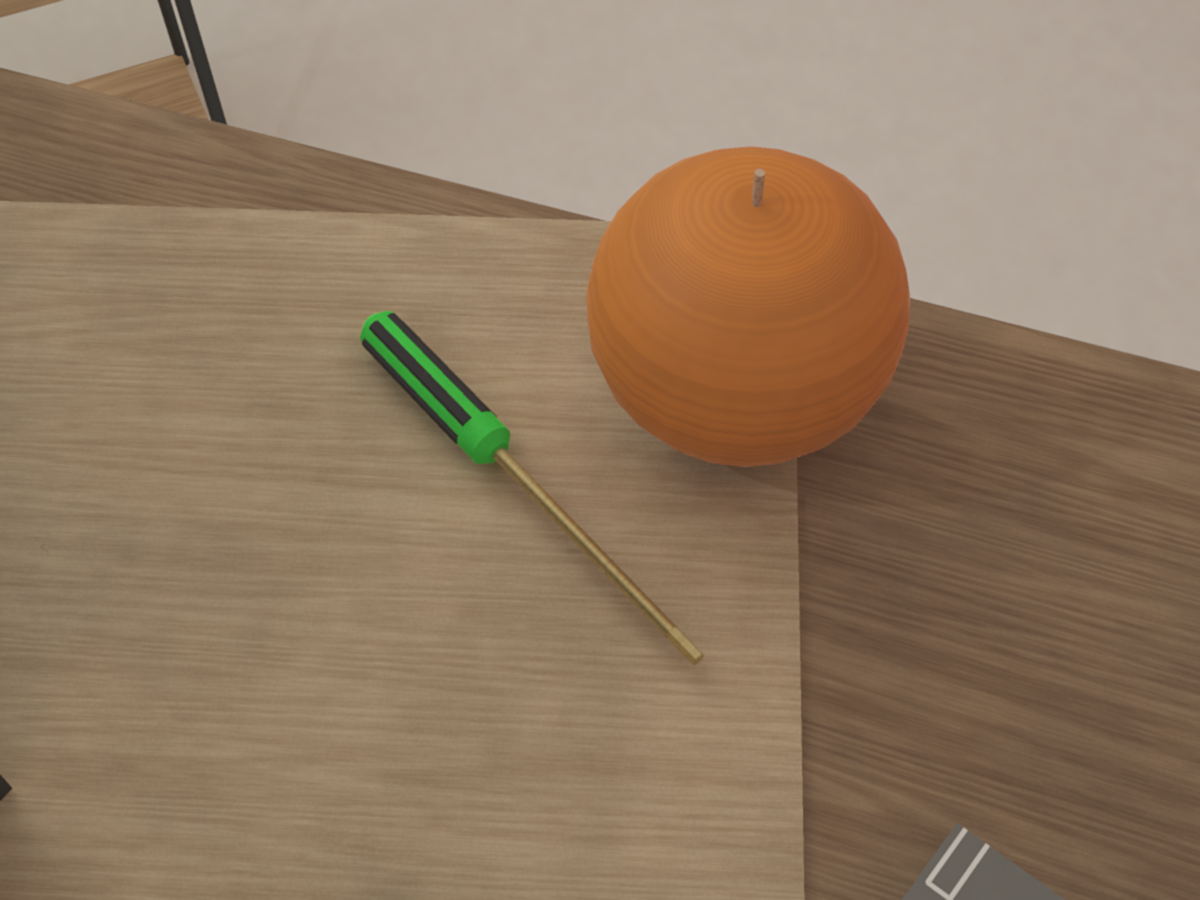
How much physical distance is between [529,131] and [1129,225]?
65.4 centimetres

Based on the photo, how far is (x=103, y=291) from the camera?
0.45m

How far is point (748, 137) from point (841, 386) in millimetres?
1344

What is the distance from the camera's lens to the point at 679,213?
0.36 meters

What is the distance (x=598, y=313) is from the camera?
37.9 cm

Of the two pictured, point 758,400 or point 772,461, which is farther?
point 772,461

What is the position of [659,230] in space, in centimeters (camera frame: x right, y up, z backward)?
(1.4, 5.3, -36.5)

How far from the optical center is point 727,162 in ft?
1.22

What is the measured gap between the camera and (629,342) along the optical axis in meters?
0.37

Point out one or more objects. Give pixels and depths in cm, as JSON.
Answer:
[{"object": "screwdriver", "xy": [490, 445], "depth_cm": 40.4}]

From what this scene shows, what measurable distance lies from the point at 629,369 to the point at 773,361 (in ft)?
0.12

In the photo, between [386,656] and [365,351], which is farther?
[365,351]

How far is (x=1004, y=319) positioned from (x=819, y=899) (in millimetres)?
1239

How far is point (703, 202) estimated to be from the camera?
1.195ft

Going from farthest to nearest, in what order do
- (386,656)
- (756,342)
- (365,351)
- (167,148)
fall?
1. (167,148)
2. (365,351)
3. (386,656)
4. (756,342)

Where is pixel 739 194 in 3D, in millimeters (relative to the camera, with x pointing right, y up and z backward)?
(34, 62, -364)

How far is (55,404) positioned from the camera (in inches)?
16.83

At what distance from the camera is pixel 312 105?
1.70 m
